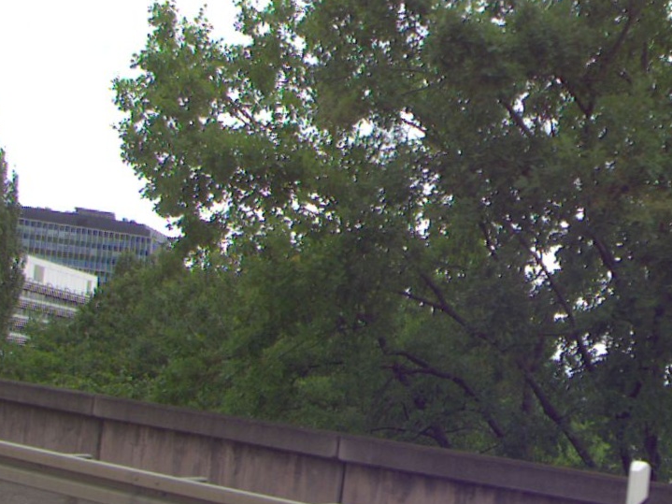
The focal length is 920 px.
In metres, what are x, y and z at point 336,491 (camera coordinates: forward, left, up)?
(7.52, 0.00, -1.88)

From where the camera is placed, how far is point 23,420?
10.2m

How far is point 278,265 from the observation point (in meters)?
9.47

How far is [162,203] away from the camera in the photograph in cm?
1112

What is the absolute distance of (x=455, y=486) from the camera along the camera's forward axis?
6841mm

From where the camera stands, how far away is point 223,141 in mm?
10105

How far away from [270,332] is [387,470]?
2559mm

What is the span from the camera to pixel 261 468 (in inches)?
318

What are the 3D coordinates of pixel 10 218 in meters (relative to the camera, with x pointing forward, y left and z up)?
(71.07, 22.17, 1.87)

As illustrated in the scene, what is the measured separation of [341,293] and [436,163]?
233 centimetres

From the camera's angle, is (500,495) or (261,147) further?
(261,147)

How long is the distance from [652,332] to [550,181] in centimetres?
143

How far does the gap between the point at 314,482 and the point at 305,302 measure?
6.48 feet

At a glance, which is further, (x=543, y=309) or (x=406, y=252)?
(x=406, y=252)

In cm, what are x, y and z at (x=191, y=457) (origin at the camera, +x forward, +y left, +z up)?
(861, 129, -181)

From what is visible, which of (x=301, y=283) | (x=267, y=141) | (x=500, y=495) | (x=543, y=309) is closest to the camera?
(x=500, y=495)

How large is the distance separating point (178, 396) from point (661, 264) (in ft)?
19.0

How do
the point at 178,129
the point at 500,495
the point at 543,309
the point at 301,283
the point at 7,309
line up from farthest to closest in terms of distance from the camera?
the point at 7,309 > the point at 178,129 > the point at 543,309 > the point at 301,283 > the point at 500,495

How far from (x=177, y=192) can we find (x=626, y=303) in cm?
643

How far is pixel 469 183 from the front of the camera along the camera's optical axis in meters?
7.22

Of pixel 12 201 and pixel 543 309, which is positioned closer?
pixel 543 309

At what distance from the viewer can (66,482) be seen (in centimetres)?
751

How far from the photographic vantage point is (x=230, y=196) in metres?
11.0
